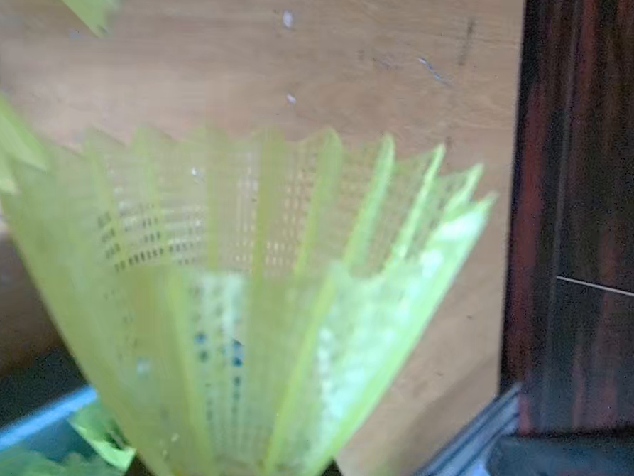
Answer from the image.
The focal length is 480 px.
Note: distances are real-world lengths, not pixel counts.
Question: How far do you reckon point (x=618, y=47) is from point (x=625, y=392)?
Answer: Roughly 13.7 inches.

Question: By how much does the camera's distance to point (x=625, y=392) exceed its distance to point (x=155, y=439)?
Answer: Around 21.7 inches, I think.

Question: How much distance separates the camera from point (x=375, y=100)?
Answer: About 15.0 inches.

Question: Which has more distance from the camera: point (x=618, y=47) or point (x=519, y=319)?
Answer: Looks like point (x=519, y=319).

